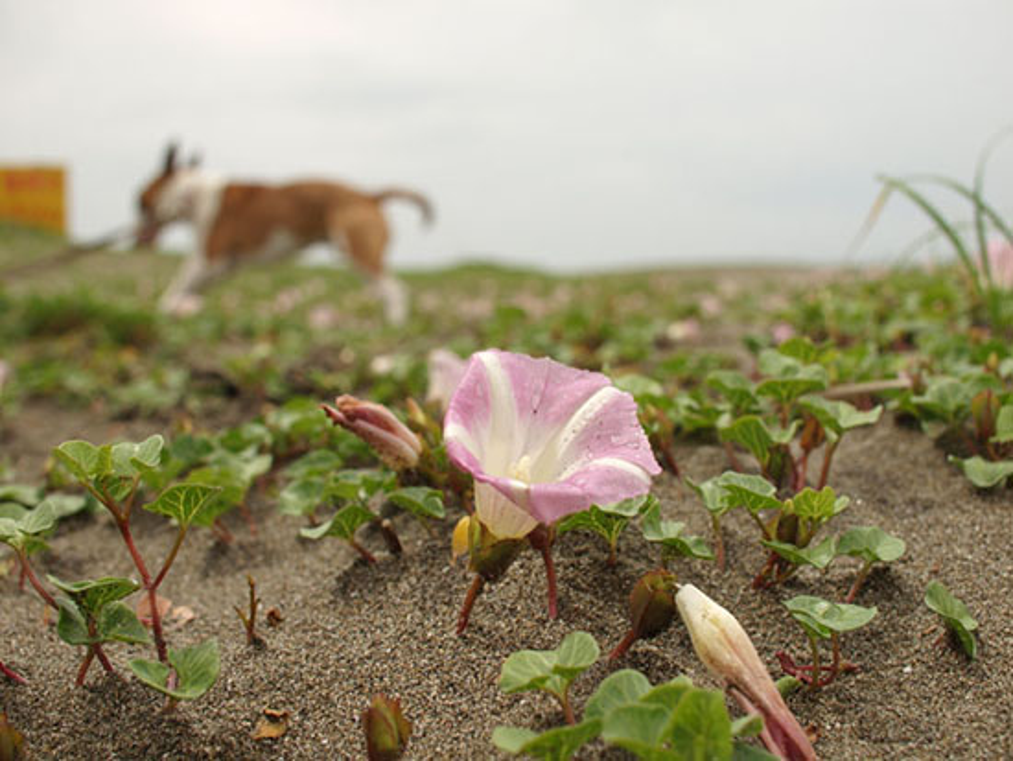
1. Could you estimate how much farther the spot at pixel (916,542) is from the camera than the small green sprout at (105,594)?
Roughly 5.9 cm farther from the camera.
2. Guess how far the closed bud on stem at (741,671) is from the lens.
That's 25.0 cm.
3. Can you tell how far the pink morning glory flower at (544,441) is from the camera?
Close to 28.7 cm.
